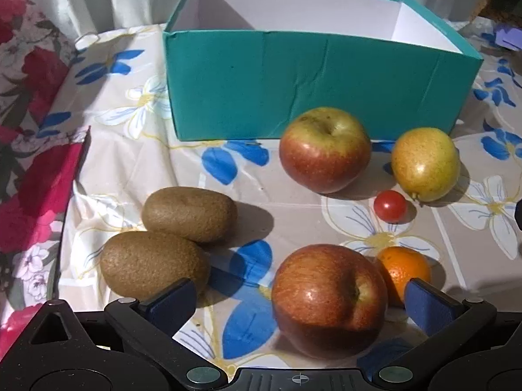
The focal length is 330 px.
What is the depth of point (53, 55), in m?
0.319
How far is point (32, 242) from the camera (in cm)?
20.0
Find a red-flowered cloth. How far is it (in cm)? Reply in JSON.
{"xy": [37, 164], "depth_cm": 25.2}
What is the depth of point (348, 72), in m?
0.255
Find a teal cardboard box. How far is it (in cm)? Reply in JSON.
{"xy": [258, 50], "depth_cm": 22.9}
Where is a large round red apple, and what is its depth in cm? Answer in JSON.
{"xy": [328, 292], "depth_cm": 15.6}
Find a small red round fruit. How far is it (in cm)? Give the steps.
Pixel: (389, 203)
Opposite edges: (385, 221), (395, 191)
Size in pixels = sqrt((395 - 385)**2 + (221 - 191)**2) = 32 px
Actual size ~ 2.5 cm
Distance = focal length * actual size / size in pixels = 330 * 2.5 / 32 = 25.8 cm
